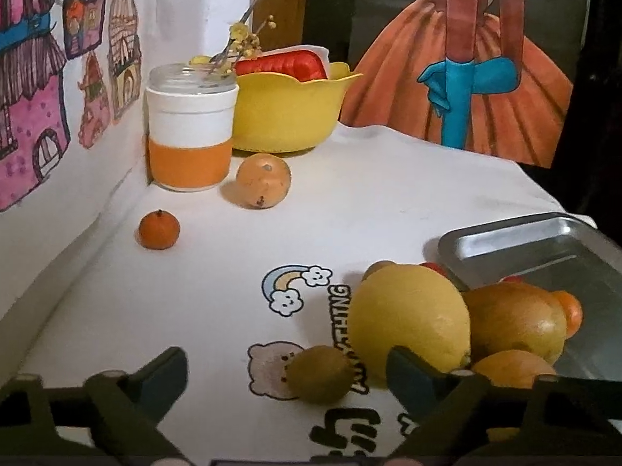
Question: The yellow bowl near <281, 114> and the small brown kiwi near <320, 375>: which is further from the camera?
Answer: The yellow bowl

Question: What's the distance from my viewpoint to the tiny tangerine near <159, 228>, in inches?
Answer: Roughly 10.2 inches

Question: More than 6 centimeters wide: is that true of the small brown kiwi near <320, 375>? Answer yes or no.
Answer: No

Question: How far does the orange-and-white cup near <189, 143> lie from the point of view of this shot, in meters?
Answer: Roughly 0.320 meters

